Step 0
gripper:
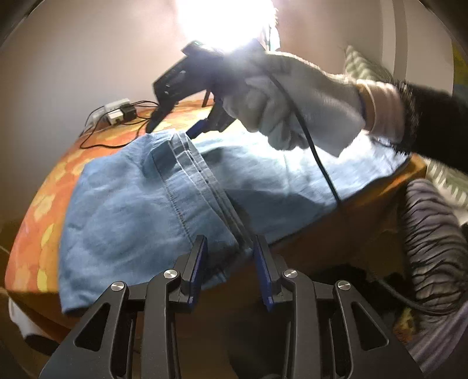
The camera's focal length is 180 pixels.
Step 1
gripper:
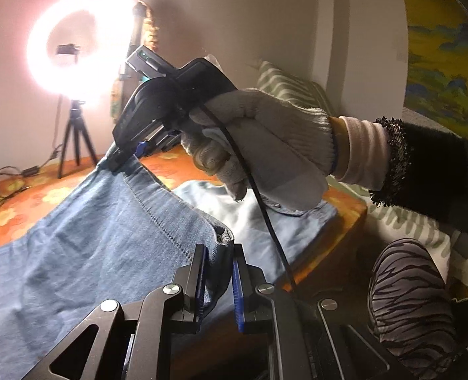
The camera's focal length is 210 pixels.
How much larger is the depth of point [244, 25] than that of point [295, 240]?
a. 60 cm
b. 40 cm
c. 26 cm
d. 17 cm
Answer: b
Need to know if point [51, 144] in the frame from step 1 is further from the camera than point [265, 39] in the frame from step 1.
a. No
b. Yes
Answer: a
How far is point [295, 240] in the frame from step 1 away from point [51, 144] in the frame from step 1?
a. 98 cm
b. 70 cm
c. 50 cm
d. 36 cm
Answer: b
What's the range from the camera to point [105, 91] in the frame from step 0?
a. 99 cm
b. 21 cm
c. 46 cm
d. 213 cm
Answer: c
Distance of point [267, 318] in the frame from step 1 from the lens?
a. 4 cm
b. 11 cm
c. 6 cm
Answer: c
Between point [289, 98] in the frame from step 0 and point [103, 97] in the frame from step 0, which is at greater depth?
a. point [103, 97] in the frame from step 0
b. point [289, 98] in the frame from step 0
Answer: a
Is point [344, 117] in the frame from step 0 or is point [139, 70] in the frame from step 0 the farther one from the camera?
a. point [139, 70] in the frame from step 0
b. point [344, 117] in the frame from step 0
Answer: a
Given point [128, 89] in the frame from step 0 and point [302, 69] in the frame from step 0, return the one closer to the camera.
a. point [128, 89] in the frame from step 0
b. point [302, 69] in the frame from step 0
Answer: b
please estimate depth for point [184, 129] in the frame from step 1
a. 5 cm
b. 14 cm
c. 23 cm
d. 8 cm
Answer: b
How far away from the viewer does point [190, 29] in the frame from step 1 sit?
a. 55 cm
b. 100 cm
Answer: a
